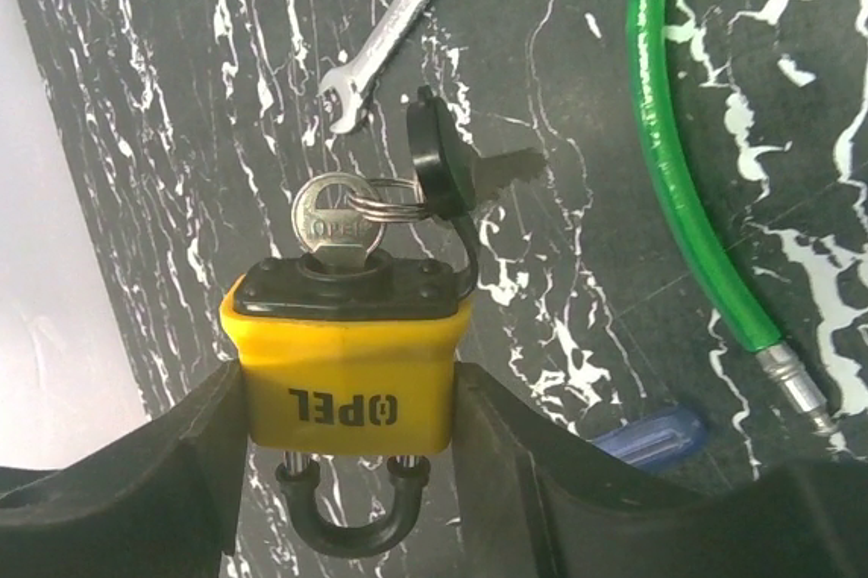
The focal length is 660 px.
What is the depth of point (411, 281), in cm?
13.4
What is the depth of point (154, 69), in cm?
50.6
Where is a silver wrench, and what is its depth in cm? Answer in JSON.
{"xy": [349, 79], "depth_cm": 33.6}
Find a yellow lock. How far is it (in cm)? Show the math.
Pixel: (349, 380)
Edges: (241, 365), (451, 381)
Size in the image = √((451 - 241)² + (381 - 365)²) = 211 px
True size ≈ 4.3 cm
Depth = focal length × true size / size in the image = 660 × 4.3 / 211 = 13.5 cm
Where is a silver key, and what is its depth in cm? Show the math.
Pixel: (340, 235)
Edges: (293, 221), (374, 221)
Size in the image = 374 - 293 = 81 px
True size ≈ 1.6 cm
Depth = focal length × true size / size in the image = 660 × 1.6 / 81 = 13.0 cm
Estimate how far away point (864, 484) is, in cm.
3.4
